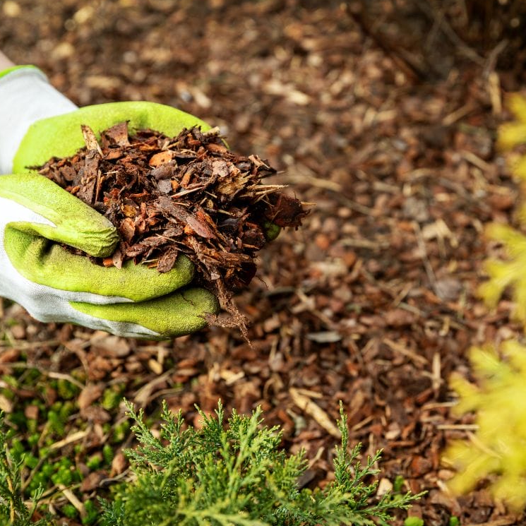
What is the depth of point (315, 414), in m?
0.956
